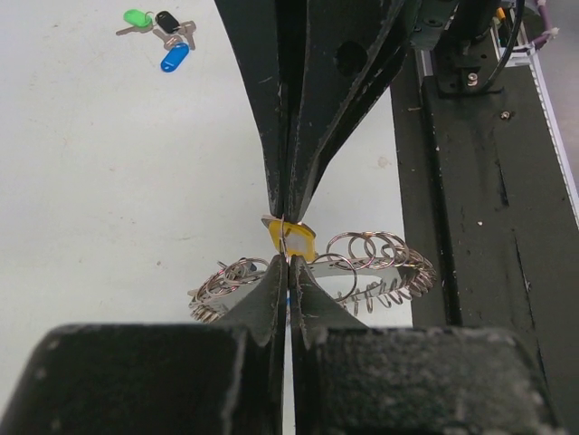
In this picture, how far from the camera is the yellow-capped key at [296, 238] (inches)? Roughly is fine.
6 inches

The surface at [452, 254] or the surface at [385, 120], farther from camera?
The surface at [385, 120]

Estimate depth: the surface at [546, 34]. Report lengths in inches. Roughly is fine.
16 inches

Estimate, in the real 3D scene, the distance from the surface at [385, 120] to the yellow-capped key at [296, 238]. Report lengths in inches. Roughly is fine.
11 inches

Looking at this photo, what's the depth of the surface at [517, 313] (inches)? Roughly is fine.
12 inches

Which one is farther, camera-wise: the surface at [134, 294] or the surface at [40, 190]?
The surface at [40, 190]

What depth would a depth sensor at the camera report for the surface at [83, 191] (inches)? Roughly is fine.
16 inches

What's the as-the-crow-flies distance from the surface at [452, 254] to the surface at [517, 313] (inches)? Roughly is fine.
3 inches

